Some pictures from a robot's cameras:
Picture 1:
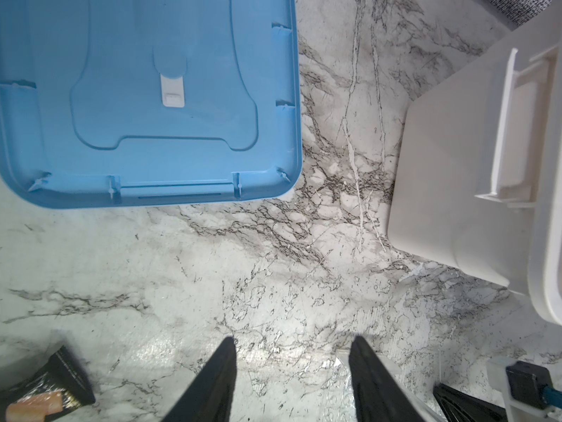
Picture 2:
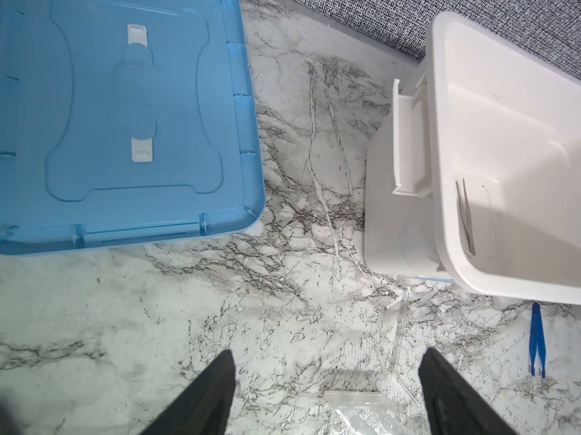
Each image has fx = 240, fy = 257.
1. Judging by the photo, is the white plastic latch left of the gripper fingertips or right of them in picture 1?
left
